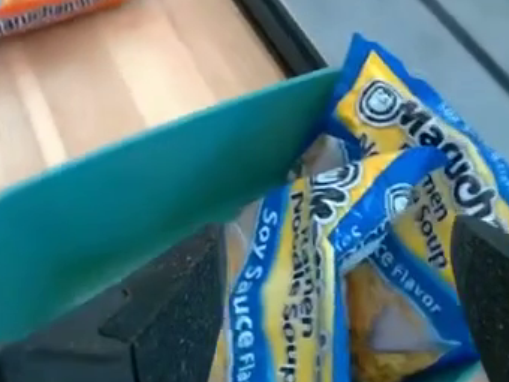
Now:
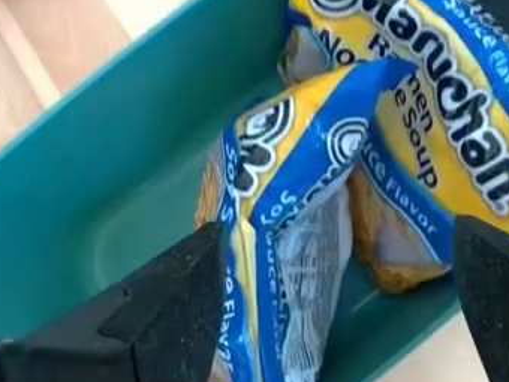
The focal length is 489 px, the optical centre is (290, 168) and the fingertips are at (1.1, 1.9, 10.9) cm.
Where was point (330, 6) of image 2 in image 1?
[373, 117]
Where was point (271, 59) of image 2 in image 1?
[279, 169]
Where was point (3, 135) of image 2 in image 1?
out of view
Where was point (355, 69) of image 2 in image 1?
[407, 152]
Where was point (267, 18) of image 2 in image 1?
[288, 135]
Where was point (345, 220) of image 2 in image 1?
[345, 307]
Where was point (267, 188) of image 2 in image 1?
[342, 219]
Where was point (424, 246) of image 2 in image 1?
[425, 326]
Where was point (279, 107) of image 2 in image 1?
[348, 167]
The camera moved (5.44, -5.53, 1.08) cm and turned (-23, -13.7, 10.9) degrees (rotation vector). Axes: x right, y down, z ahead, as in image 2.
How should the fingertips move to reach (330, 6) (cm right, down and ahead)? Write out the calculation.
Match in image 1: (373, 117)
Lens distortion: small
Corrected for the turn = (373, 117) rotated by (23, 13.7, -10.9) degrees = (489, -148)
Parallax in x = 489 − 330 = 159 px
Pixels from centre = 489 − 290 = 199 px
Depth = (focal length × move right − pixels from centre × move ahead) / parallax = (489 × 5.44 − 199 × 1.08) / 159 = (2660.16 − 214.92) / 159 = 2445.24 / 159 = 15.4 cm
Right of the camera = (x − centre x) × depth / focal length = (330 − 290) × 15.4 / 489 = 1.3 cm
Down from the camera = (y − centre y) × depth / focal length = (6 − 168) × 15.4 / 489 = -5.1 cm
From the fingertips = (right, down, depth) − fingertips = (1.3, -5.1, 15.4) − (1.1, 1.9, 10.9) = (0.2, -7.0, 4.5) cm
Between the fingers? no
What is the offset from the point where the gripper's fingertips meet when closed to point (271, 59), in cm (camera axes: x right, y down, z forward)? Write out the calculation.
Match in image 1: (279, 169)
Lens distortion: small
Corrected for the turn = (279, 169) rotated by (23, 13.7, -10.9) degrees = (383, -50)
Parallax in x = 383 − 271 = 112 px
Pixels from centre = 383 − 290 = 93 px
Depth = (focal length × move right − pixels from centre × move ahead) / parallax = (489 × 5.44 − 93 × 1.08) / 112 = (2660.16 − 100.44) / 112 = 2559.72 / 112 = 22.9 cm
Right of the camera = (x − centre x) × depth / focal length = (271 − 290) × 22.9 / 489 = -0.9 cm
Down from the camera = (y − centre y) × depth / focal length = (59 − 168) × 22.9 / 489 = -5.1 cm
From the fingertips = (right, down, depth) − fingertips = (-0.9, -5.1, 22.9) − (1.1, 1.9, 10.9) = (-2.0, -7.0, 12.0) cm
Between the fingers? no
